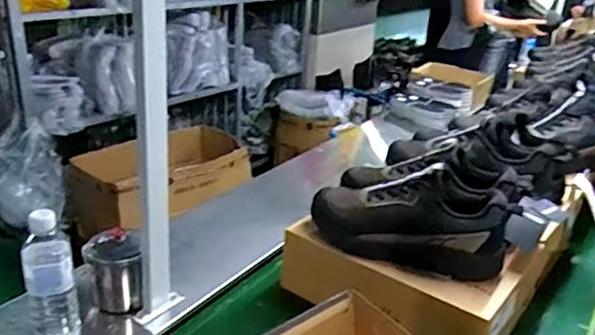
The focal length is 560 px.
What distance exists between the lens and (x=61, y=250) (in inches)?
30.77

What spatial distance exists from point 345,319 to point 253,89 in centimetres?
225.8

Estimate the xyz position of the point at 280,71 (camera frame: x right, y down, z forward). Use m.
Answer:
(-0.086, -0.493, 2.851)

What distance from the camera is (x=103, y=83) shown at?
2.034m

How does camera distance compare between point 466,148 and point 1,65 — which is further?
point 1,65

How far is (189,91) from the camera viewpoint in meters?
2.524

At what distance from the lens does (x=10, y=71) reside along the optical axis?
1.910m

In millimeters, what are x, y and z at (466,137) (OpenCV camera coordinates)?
(321, -57, 1058)

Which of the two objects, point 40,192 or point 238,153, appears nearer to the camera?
point 40,192

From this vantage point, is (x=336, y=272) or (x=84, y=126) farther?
(x=84, y=126)

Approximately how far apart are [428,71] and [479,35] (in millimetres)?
310

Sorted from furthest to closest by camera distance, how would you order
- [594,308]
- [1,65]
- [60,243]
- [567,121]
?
[1,65] > [567,121] > [594,308] > [60,243]

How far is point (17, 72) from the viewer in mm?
1905

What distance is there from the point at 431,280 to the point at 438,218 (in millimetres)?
104

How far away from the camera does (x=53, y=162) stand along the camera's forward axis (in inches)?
77.65

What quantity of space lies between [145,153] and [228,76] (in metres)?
1.848

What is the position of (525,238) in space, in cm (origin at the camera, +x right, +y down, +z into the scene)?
(37.6, 11.7, 91.6)

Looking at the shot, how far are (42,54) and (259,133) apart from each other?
1061 mm

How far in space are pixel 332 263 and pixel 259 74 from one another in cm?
195.1

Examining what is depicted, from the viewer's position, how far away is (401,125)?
193.9 centimetres

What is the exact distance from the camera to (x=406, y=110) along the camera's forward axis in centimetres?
194.8

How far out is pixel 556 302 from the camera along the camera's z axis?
1.071 m

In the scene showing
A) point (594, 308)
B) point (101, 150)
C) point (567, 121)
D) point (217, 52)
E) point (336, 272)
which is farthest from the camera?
point (217, 52)
